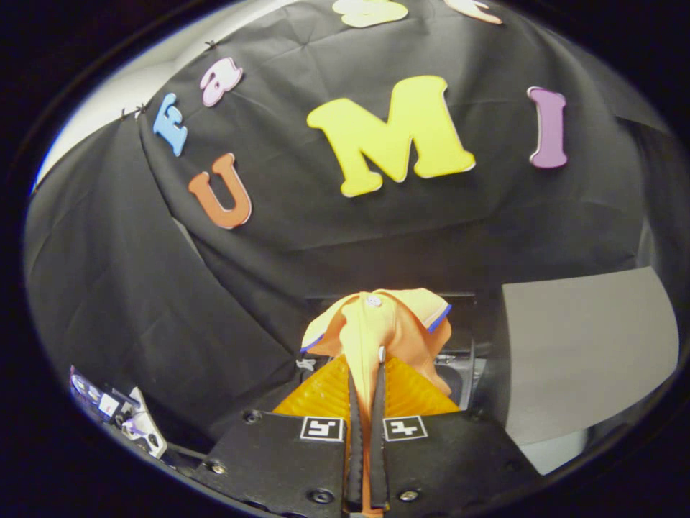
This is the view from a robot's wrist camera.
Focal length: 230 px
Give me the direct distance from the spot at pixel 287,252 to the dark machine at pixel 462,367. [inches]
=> 26.9
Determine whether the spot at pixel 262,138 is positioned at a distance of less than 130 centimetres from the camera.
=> yes
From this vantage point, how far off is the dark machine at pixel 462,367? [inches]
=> 15.7
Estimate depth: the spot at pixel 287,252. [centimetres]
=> 81.7
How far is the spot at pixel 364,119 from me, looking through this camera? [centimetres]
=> 45.1
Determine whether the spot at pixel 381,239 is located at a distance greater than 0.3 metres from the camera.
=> yes
